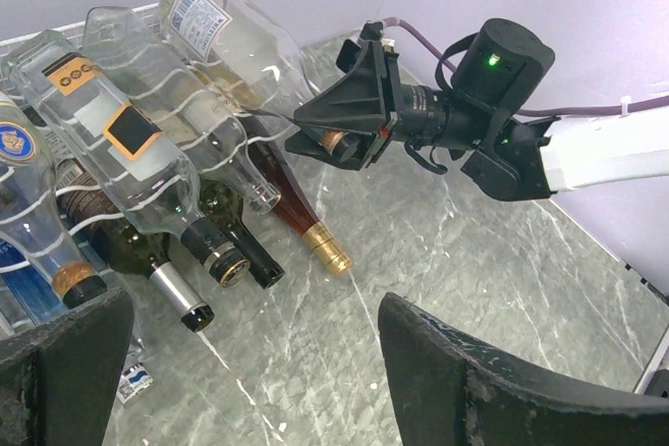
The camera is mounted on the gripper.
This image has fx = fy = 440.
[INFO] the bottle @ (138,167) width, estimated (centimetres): 6.1
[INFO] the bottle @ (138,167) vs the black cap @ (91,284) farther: bottle
